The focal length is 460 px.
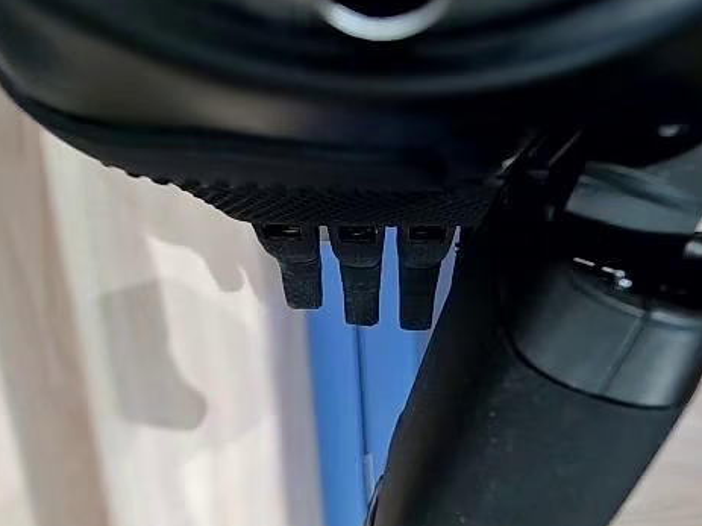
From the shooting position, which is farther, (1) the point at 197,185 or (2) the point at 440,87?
(1) the point at 197,185

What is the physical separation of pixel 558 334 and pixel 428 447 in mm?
33

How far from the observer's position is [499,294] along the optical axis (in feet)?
0.218

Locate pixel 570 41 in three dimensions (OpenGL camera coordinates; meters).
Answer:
(0.022, 0.022, -0.047)

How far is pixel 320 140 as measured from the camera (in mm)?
59

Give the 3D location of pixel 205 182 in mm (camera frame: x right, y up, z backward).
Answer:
(-20, 11, -69)

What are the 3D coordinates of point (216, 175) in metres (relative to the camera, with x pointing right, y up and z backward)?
(-0.018, 0.012, -0.066)

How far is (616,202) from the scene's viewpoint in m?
0.060

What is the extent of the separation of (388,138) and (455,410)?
0.142 feet

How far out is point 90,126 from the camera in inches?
2.36

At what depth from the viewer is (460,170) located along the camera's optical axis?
65 millimetres

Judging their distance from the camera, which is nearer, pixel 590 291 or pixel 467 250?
pixel 590 291

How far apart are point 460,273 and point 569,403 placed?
0.028 meters

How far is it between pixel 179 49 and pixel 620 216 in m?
0.056

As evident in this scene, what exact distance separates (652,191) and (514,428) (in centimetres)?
3.9

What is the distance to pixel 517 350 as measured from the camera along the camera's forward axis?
0.204ft

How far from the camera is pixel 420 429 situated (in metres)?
0.080

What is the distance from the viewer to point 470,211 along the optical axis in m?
0.080

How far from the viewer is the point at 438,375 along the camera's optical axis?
78 millimetres
